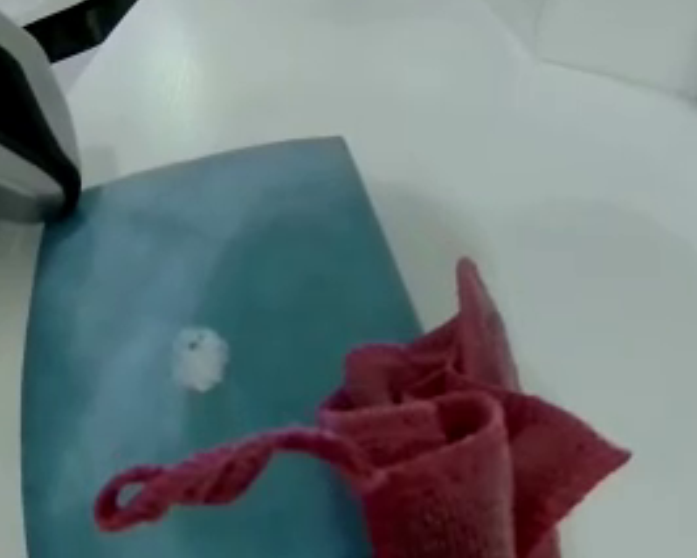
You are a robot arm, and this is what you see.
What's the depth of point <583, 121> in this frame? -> It's roughly 256 mm from the lens.
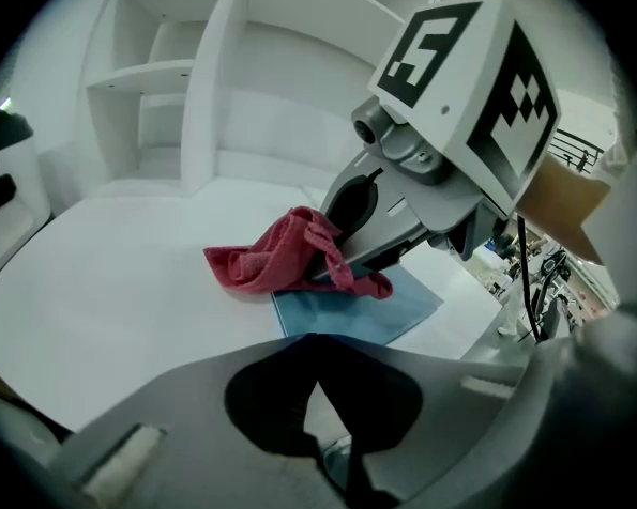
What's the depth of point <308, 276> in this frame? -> It's roughly 139 mm from the lens.
